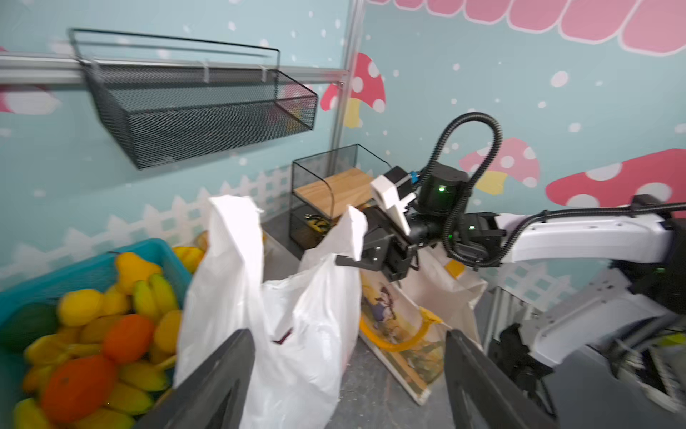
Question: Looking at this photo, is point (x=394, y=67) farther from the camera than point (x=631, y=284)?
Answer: Yes

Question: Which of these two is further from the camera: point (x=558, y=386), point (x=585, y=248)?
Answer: Point (x=558, y=386)

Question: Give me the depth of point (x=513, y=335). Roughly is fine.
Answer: 48 cm

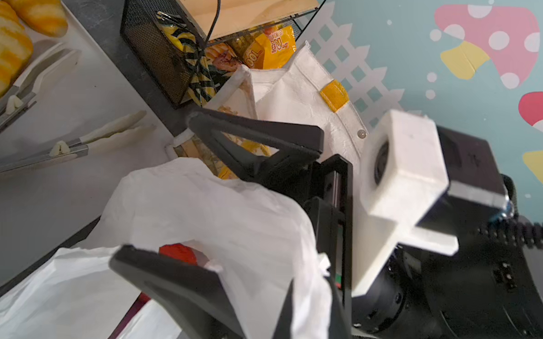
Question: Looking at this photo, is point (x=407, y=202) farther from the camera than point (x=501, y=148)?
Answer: No

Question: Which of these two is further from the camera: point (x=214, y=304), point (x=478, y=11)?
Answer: Point (x=478, y=11)

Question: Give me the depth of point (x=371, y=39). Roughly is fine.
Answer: 62 cm

